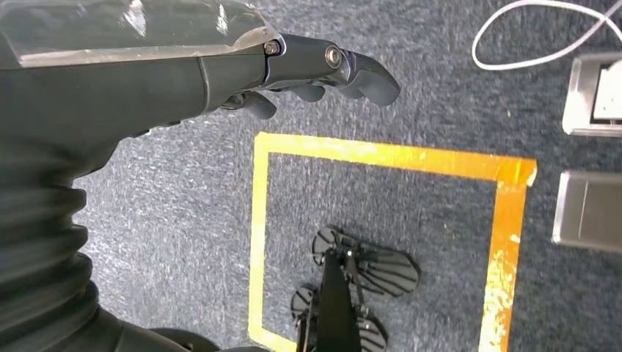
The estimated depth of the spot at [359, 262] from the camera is 63.4 cm.
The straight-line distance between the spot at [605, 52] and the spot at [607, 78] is 3.5 cm.
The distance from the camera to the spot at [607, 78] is 43.7 cm.
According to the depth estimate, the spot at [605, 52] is 43.5 cm from the camera.
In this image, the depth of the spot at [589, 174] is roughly 46.1 cm.
